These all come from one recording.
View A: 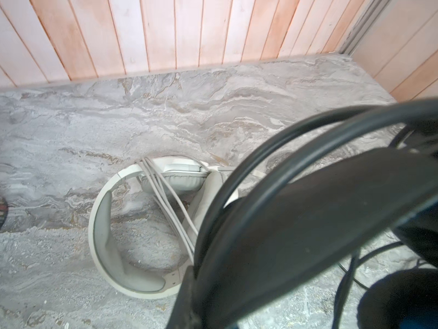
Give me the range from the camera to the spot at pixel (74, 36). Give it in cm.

38.4cm

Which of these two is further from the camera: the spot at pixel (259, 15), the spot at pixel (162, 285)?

the spot at pixel (259, 15)

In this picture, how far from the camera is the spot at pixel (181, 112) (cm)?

43.0cm

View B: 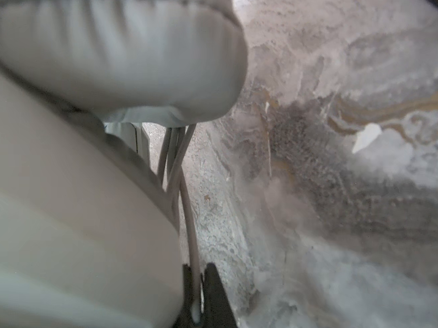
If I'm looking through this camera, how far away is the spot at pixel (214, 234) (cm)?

16.3cm

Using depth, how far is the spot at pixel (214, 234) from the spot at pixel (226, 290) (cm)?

3.3cm

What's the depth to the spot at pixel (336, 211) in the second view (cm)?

10.3cm

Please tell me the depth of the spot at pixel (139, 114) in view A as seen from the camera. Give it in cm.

40.4cm

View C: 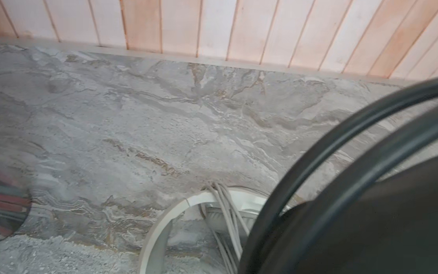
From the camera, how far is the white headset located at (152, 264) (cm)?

27.0cm

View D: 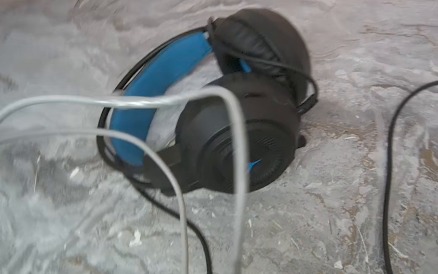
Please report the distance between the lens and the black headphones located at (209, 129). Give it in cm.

20.0cm

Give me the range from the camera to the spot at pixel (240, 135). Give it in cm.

19.4cm

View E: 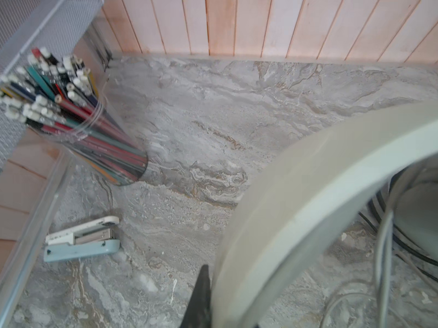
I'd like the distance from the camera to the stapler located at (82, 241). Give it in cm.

27.2cm

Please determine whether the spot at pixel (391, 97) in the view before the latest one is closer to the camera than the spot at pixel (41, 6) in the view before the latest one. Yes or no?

yes

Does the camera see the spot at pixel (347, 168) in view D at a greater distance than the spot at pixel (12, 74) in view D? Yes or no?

no

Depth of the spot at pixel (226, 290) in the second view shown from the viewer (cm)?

14.4cm

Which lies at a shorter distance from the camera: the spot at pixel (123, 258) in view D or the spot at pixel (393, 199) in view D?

the spot at pixel (393, 199) in view D

